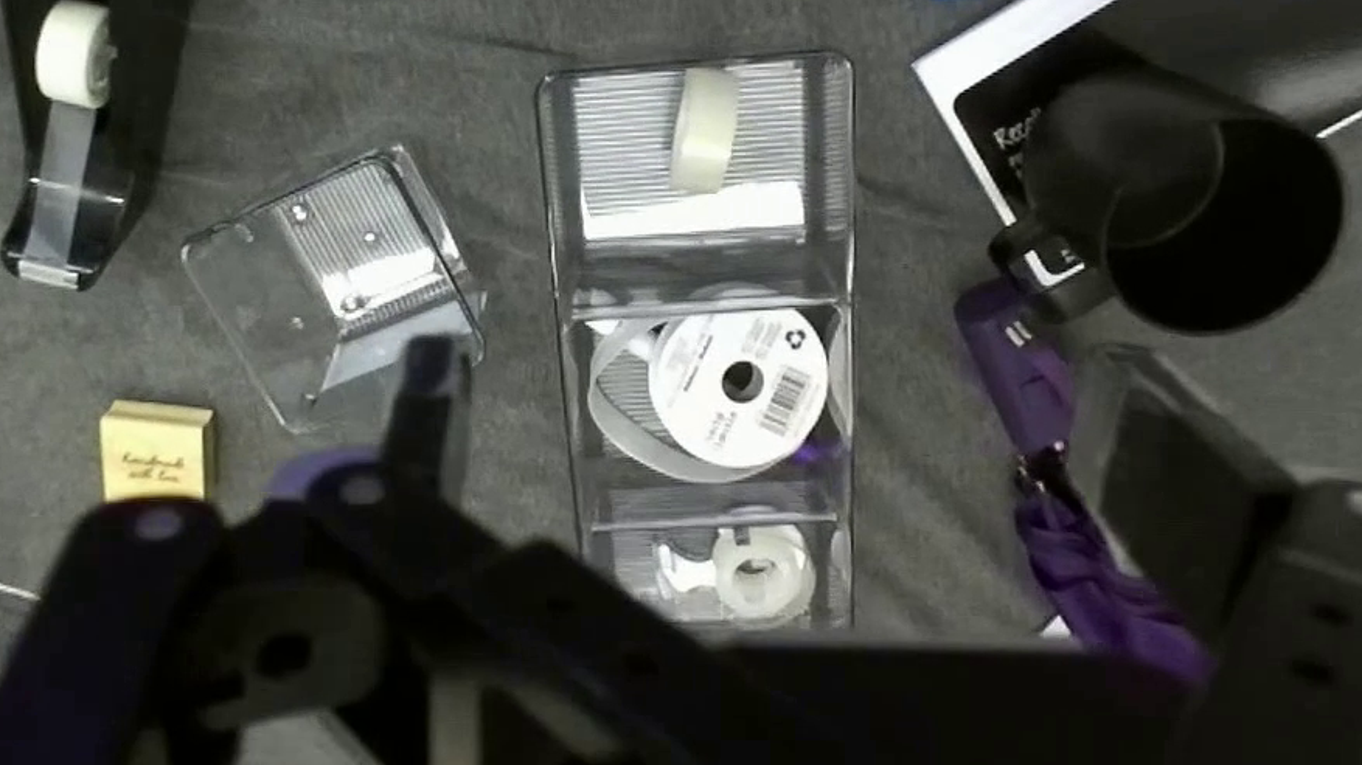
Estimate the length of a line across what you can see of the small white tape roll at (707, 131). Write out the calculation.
Actual size ~ 5.4 cm
Edge pixels: (695, 192), (715, 66)
Size in the image = sqrt((715 - 695)**2 + (192 - 66)**2) = 128 px
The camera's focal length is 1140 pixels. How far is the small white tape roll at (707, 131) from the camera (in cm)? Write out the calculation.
Distance = focal length * actual size / size in the image = 1140 * 5.4 / 128 = 48.1 cm
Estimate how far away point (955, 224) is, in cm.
53.3
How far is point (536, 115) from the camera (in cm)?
52.8
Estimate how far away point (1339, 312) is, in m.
0.542
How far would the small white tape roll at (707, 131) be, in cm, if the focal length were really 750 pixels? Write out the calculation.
Distance = focal length * actual size / size in the image = 750 * 5.4 / 128 = 31.6 cm
